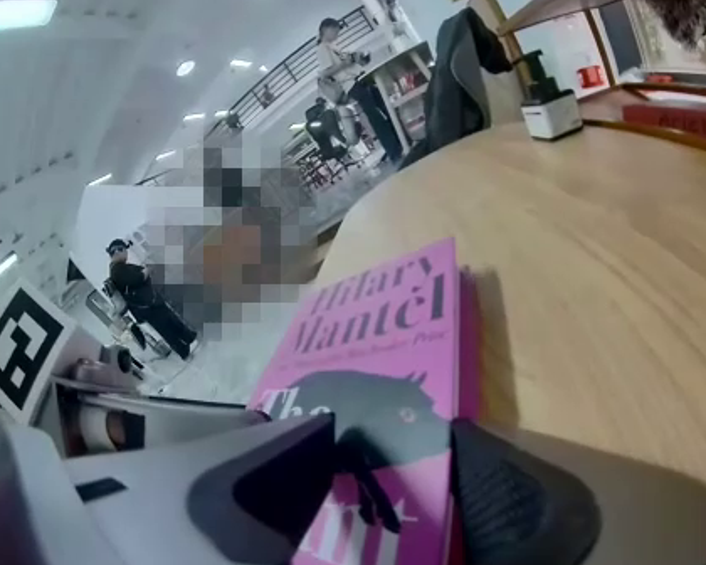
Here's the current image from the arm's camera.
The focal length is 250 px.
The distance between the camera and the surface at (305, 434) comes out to 3.0 inches.
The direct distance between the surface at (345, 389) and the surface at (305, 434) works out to 1.7 inches.
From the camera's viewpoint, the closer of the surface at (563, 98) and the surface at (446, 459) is the surface at (446, 459).
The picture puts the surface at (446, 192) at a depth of 13.7 inches.
